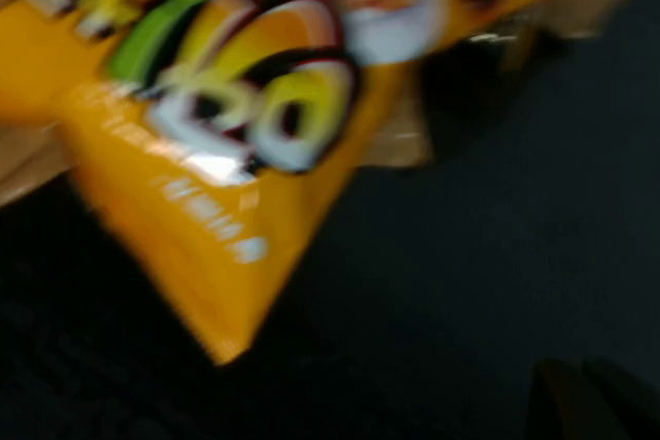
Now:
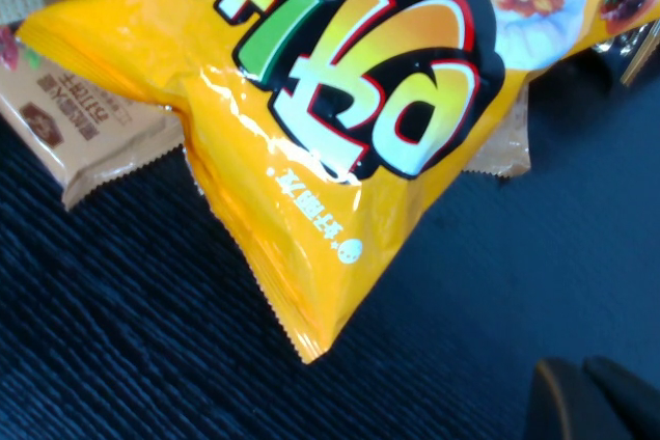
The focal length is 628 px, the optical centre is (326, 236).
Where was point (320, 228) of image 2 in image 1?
[218, 230]
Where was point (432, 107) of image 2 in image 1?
[310, 104]
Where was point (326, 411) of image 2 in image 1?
[248, 410]
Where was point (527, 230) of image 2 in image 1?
[435, 216]
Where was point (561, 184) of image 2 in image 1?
[465, 169]
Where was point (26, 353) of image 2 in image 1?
out of view
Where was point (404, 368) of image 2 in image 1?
[324, 360]
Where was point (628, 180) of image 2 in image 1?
[529, 160]
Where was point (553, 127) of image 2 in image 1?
[454, 115]
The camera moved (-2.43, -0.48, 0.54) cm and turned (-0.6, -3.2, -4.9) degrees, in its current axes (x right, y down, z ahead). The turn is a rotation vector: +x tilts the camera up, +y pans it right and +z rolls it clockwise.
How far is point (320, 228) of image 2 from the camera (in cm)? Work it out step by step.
In image 1: (218, 230)
Lens distortion: small
With the camera's turn undone = (218, 230) rotated by (0.6, 3.2, 4.9) degrees = (255, 216)
Shift in x = 255 − 320 = -65 px
Pixels from centre = 255 − 326 = -71 px
Depth = (focal length × move right − pixels from centre × move ahead) ÷ shift = (628 × (-2.43) − (-71) × 0.54) ÷ (-65) = (-1526.04 − (-38.34)) ÷ (-65) = -1487.7 ÷ (-65) = 22.9 cm
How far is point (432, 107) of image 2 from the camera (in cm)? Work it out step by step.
In image 1: (310, 104)
Lens distortion: small
With the camera's turn undone = (310, 104) rotated by (0.6, 3.2, 4.9) degrees = (357, 98)
Shift in x = 357 − 432 = -75 px
Pixels from centre = 357 − 326 = 31 px
Depth = (focal length × move right − pixels from centre × move ahead) ÷ shift = (628 × (-2.43) − 31 × 0.54) ÷ (-75) = (-1526.04 − 16.74) ÷ (-75) = -1542.78 ÷ (-75) = 20.6 cm
